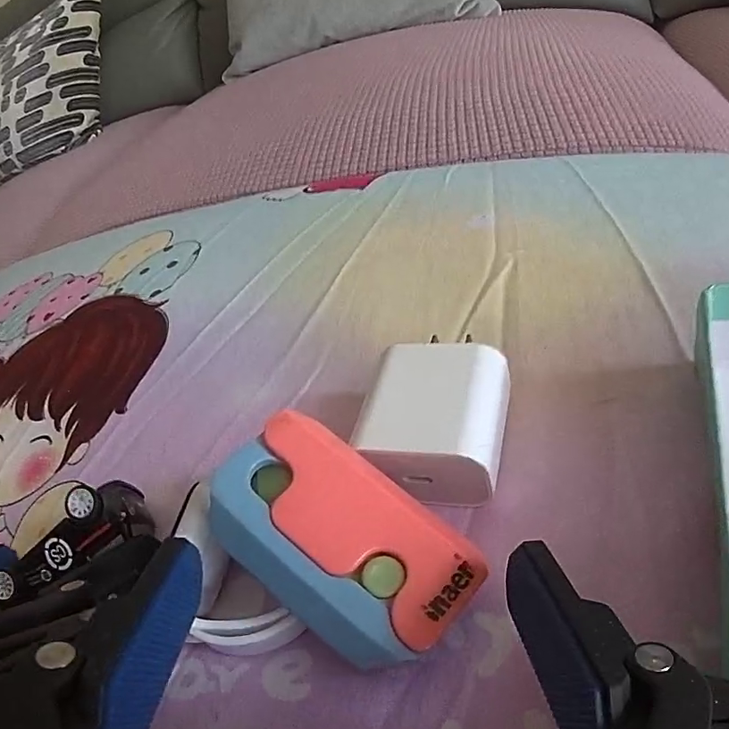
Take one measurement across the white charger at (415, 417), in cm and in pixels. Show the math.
Physical span: about 4.2 cm
Edges: (361, 409), (504, 431)
Span in pixels = sqrt((504 - 361)^2 + (431 - 409)^2) = 145 px
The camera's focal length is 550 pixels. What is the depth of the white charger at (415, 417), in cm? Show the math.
Distance = focal length * physical span / span in pixels = 550 * 4.2 / 145 = 15.9 cm
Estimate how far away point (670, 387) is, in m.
0.154
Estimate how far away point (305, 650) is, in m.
0.143
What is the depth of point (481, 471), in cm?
14.2
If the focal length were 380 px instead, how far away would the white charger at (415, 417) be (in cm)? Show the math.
Distance = focal length * physical span / span in pixels = 380 * 4.2 / 145 = 11.0 cm
